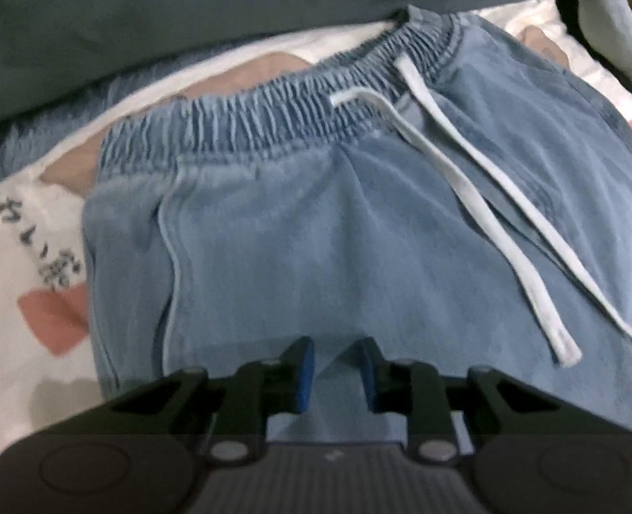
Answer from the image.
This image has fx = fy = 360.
1. From the surface at (237, 439), how far is the white drawstring at (470, 197) in cm? Roughly is fine.
18cm
2. the camera and the white drawstring at (470, 197) more than 26cm apart? Write 1 for yes and 0 for no.
0
3. Looking at this photo, what's the depth of the surface at (538, 15) in cm? Roughly is fine.
29cm
4. Give me the depth of the surface at (220, 138). Use cm. Roughly is fine.
16cm
5. How far would I have to move to get from the surface at (220, 138) to the surface at (173, 205) in a straight line in cm? Roughly is fine.
4cm
6. which of the surface at (597, 41) and the surface at (462, 181) does the camera see from farther away
the surface at (597, 41)
7. Distance of the surface at (462, 181) relative to the surface at (597, 41) in cm? Roughly is fine.
38cm
8. distance from camera to the surface at (412, 81) in cm? Roughly is fine.
21cm
